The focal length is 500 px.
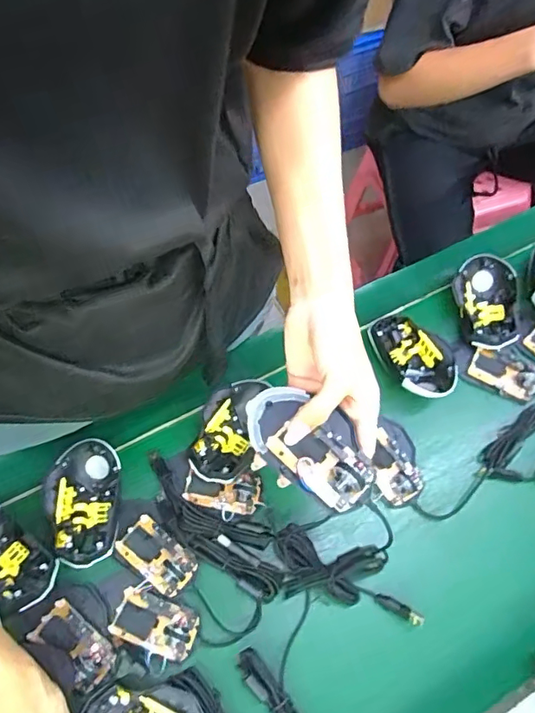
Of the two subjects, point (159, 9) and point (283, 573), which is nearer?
point (159, 9)

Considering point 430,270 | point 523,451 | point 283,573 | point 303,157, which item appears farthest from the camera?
point 430,270

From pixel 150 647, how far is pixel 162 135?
0.436 meters

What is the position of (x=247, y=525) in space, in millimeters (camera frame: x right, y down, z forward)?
(-21, 175, 510)

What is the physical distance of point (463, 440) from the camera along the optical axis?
0.575m

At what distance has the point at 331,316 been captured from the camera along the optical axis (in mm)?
397

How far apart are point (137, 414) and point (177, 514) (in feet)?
0.482

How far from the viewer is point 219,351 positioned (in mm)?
466

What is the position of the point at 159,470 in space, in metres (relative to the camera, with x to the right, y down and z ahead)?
(-0.116, 0.123, 0.535)

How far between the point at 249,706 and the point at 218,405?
0.293 metres

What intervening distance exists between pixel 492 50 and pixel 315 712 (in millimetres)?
884

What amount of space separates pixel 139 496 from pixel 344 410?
0.255 m

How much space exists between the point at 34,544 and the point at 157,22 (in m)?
0.463

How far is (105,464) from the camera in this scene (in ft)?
1.748

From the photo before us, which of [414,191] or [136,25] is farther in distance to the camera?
[414,191]

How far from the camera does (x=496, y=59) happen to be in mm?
751

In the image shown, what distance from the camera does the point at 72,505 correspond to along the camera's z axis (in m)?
0.513

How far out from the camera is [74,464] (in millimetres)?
520

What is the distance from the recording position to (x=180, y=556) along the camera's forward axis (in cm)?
49.7

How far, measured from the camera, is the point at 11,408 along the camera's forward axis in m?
0.429

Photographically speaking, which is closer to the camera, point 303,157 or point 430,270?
point 303,157

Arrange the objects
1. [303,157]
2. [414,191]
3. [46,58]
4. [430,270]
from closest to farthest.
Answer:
[46,58]
[303,157]
[430,270]
[414,191]

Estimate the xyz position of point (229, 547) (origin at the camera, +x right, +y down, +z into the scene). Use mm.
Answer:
(-38, 191, 494)
